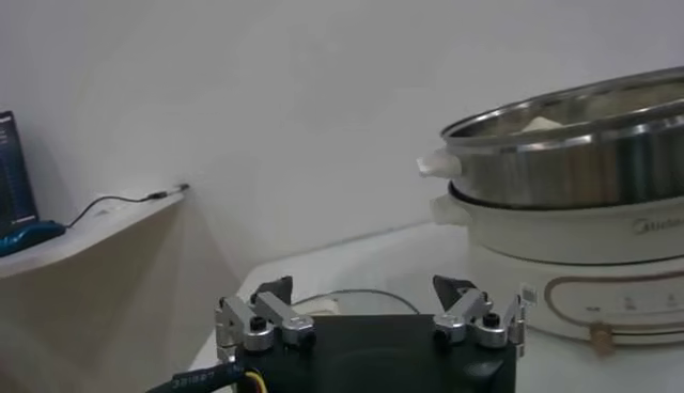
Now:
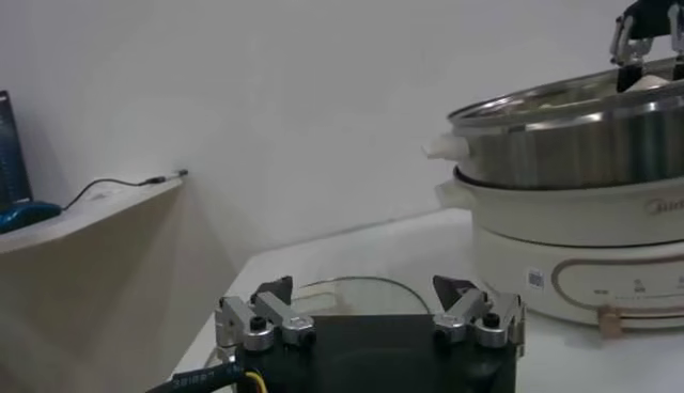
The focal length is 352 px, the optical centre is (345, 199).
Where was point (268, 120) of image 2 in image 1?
[267, 133]
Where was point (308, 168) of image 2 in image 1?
[307, 180]
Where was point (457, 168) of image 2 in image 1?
[452, 183]
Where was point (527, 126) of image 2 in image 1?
[518, 147]
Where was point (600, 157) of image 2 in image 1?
[588, 178]
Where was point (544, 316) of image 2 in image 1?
[538, 331]
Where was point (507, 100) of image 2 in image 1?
[500, 113]
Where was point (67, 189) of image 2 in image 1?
[71, 204]
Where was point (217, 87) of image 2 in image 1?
[216, 102]
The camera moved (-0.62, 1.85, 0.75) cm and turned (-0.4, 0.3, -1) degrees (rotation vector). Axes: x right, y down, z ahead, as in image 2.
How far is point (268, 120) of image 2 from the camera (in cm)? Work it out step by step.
Match in image 1: (267, 133)
Lens distortion: small
With the camera's turn undone = (267, 133) rotated by (0.4, -0.3, 1) degrees = (266, 129)
Parallax in y = 129 - 120 = 9 px, too small to triangulate
Depth ≈ 73.0 cm
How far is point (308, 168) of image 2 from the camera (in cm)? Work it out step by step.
Match in image 1: (307, 180)
Lens distortion: small
With the camera's turn undone = (307, 180) rotated by (0.4, -0.3, 1) degrees = (305, 177)
Parallax in y = 177 - 168 = 9 px, too small to triangulate
Depth ≈ 75.3 cm
